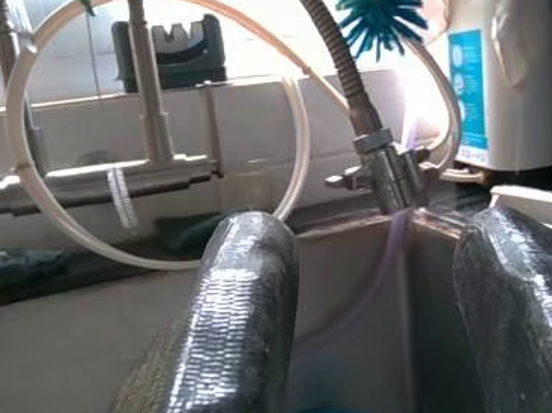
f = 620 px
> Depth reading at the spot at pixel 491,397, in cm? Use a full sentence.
In camera coordinates, the spot at pixel 491,397 has a depth of 8.4 cm.
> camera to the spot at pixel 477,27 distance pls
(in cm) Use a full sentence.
In camera coordinates, the spot at pixel 477,27 has a depth of 48.8 cm.
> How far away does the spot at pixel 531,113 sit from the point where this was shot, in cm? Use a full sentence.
The depth at the spot at pixel 531,113 is 47.2 cm.
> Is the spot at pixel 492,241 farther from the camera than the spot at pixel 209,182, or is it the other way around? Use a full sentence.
Comparing the spot at pixel 209,182 and the spot at pixel 492,241, the more distant object is the spot at pixel 209,182.
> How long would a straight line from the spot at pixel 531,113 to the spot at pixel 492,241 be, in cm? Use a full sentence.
The Euclidean distance from the spot at pixel 531,113 to the spot at pixel 492,241 measures 43.4 cm.
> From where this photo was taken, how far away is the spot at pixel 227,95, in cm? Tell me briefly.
The spot at pixel 227,95 sits 52.8 cm from the camera.
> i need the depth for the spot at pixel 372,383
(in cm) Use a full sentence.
The range from the camera to the spot at pixel 372,383 is 57.2 cm.
